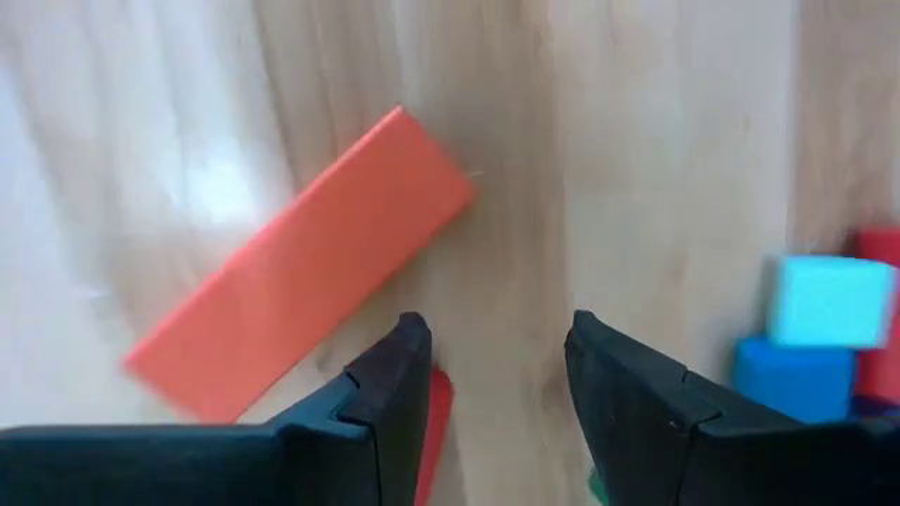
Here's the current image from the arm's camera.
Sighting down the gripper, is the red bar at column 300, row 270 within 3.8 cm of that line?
No.
